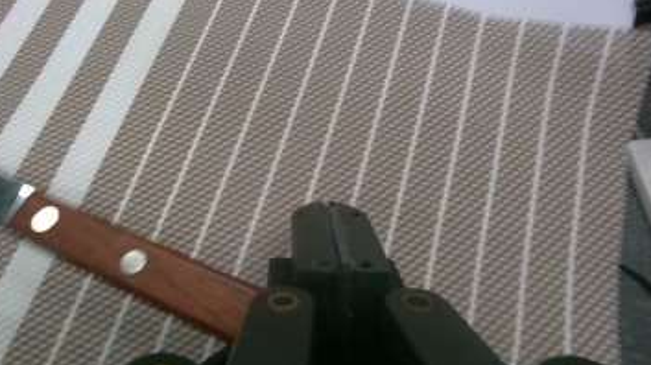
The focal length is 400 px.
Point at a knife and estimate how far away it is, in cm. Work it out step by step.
Position in the image: (190, 290)
Endpoints: (58, 253), (80, 210)
Size in the image = √((80 − 58)² + (253 − 210)²) = 48 px
Physical size ≈ 1.2 cm
Distance from the camera = focal length × physical size ÷ size in the image = 400 × 1.2 ÷ 48 = 10.0 cm
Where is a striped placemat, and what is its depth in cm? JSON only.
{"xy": [196, 111], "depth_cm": 12.7}
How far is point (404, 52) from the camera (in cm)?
13.4
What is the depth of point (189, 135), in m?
0.125
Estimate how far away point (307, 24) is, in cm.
13.8
